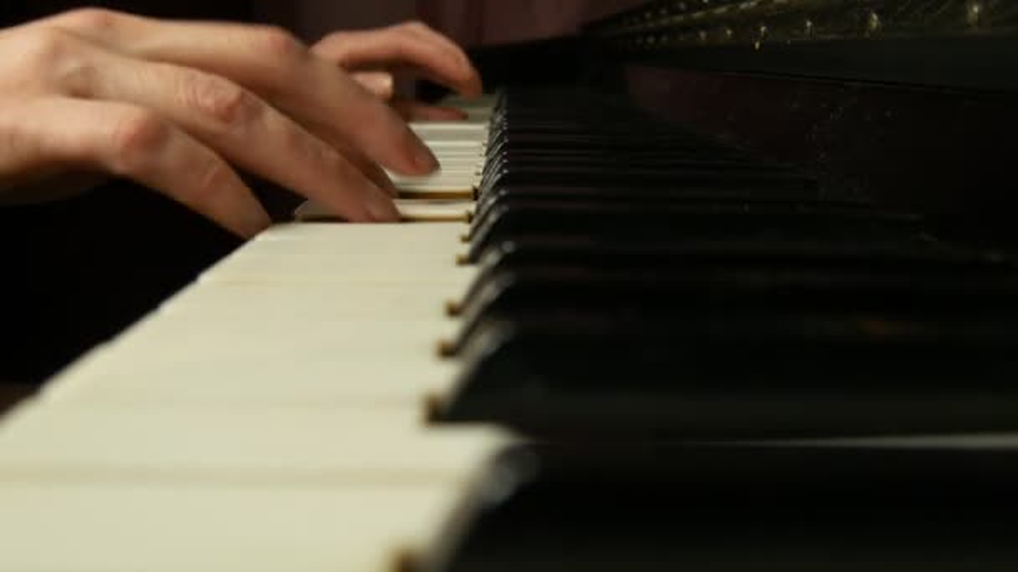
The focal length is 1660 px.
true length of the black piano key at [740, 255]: 10.2 cm
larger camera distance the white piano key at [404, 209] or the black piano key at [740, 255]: the white piano key
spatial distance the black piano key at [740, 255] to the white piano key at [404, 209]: 12.4 cm
